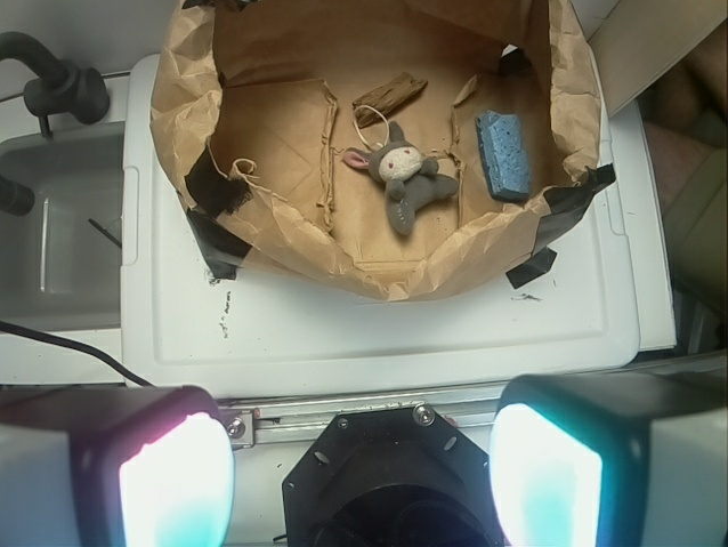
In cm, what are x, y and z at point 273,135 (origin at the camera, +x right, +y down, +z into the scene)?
(-6.7, -10.2, 27.5)

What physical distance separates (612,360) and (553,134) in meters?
0.184

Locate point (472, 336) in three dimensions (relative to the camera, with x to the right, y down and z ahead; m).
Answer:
(0.080, 0.046, 0.277)

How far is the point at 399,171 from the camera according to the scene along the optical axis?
257mm

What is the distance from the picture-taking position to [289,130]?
0.276 meters

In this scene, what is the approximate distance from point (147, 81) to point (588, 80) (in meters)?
0.316

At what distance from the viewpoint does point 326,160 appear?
274 millimetres

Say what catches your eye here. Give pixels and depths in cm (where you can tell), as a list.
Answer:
- white tray (377, 337): 27.2 cm
- plush animal (403, 173): 25.7 cm
- black base mount (386, 479)
- wood chip (390, 93): 28.3 cm
- sponge (504, 154): 27.0 cm

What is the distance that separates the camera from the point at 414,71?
288 millimetres

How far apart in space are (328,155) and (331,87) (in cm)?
5.6

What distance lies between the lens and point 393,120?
28.4 cm

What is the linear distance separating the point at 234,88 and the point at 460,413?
11.56 inches

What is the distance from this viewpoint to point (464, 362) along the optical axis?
0.273 meters

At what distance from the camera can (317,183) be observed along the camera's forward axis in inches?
10.75

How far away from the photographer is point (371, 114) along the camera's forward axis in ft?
0.926
